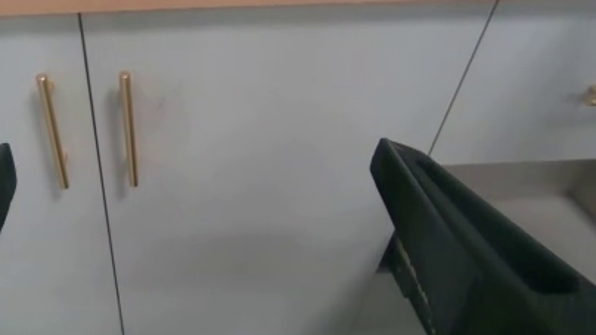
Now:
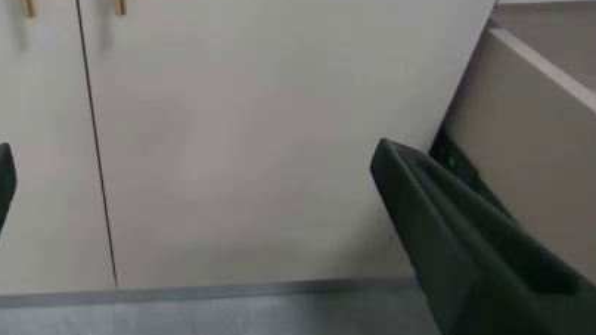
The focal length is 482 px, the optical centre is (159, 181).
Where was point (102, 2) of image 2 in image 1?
[119, 170]
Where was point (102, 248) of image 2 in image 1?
[114, 326]
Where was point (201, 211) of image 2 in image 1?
[197, 300]
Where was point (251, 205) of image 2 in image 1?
[238, 295]
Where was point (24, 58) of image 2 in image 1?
[57, 205]
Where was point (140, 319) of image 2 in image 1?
out of view
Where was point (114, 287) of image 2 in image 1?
out of view
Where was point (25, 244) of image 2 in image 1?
[51, 324]
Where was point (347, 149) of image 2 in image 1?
[316, 257]
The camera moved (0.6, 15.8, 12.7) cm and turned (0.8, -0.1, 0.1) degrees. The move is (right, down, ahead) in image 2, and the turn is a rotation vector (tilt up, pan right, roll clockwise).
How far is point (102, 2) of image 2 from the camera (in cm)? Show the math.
Match in image 1: (119, 170)
Lens distortion: small
Corrected for the turn = (119, 170) rotated by (-0.8, 0.1, -0.1) degrees = (120, 177)
Parallax in y = 177 - 2 = 175 px
Pixels from centre = 177 - 181 = -4 px
Depth = (focal length * move down - pixels from centre * move ahead) / parallax = (482 * 15.8 - (-4) * 12.7) / 175 = (7615.6 - (-50.8)) / 175 = 7666.4 / 175 = 43.8 cm
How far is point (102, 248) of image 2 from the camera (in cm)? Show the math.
Match in image 1: (114, 326)
Lens distortion: small
Corrected for the turn = (114, 326) rotated by (-0.8, 0.1, -0.1) degrees = (115, 333)
Parallax in y = 333 - 248 = 85 px
Pixels from centre = 333 - 181 = 152 px
Depth = (focal length * move down - pixels from centre * move ahead) / parallax = (482 * 15.8 - 152 * 12.7) / 85 = (7615.6 - 1930.4) / 85 = 5685.2 / 85 = 66.9 cm
